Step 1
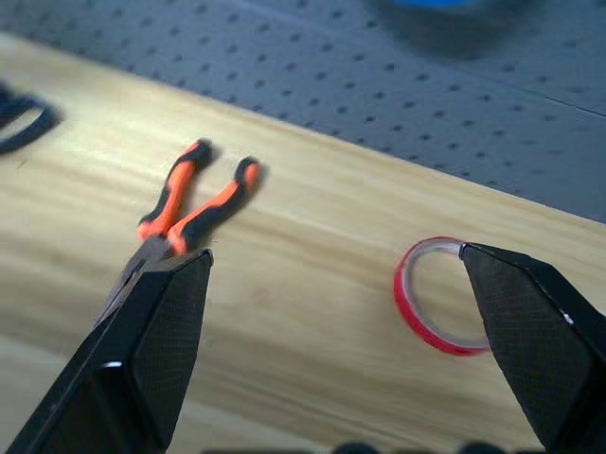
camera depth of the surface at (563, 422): 66 mm
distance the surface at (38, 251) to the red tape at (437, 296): 261 mm
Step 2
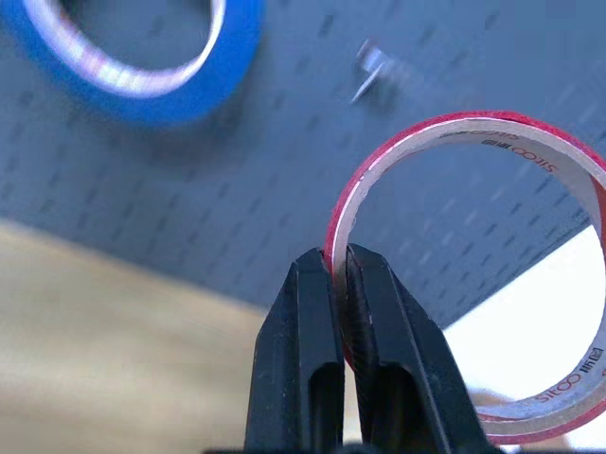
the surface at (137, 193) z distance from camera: 274 mm
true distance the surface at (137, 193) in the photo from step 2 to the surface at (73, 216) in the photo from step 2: 60 mm
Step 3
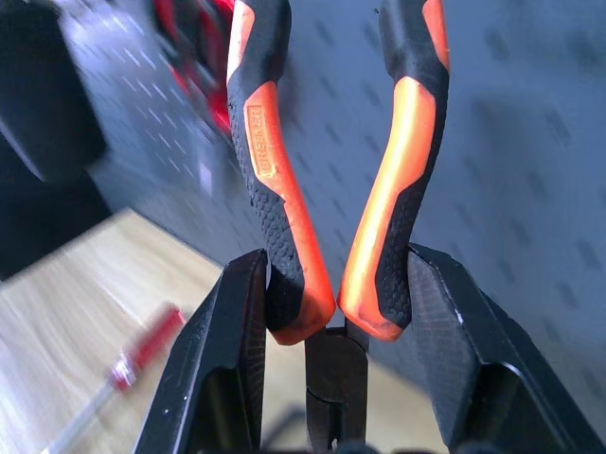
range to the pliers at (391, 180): 85 mm
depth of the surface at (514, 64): 132 mm
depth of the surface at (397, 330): 89 mm
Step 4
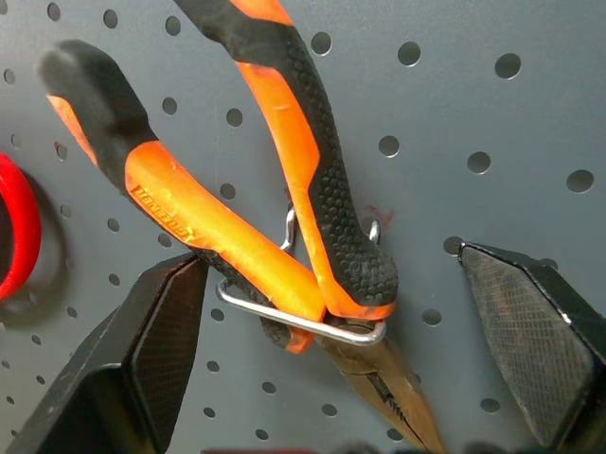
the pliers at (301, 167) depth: 69 mm
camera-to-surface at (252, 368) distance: 141 mm
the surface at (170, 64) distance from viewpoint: 118 mm
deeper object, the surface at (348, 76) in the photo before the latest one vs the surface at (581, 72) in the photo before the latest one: the surface at (348, 76) in the photo before the latest one
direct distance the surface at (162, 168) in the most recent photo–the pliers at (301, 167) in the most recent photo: 34 mm
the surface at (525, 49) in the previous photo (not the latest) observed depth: 128 mm
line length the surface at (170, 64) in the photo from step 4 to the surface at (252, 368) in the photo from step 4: 110 mm
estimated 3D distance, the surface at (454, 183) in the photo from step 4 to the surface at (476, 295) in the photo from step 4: 31 mm
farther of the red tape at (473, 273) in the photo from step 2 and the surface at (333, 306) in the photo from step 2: the red tape at (473, 273) in the photo from step 2
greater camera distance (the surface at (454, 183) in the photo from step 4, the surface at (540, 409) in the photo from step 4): the surface at (454, 183) in the photo from step 4
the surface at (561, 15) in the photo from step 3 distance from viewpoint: 117 mm
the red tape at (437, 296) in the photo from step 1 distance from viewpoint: 261 mm
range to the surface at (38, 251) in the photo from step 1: 225 mm
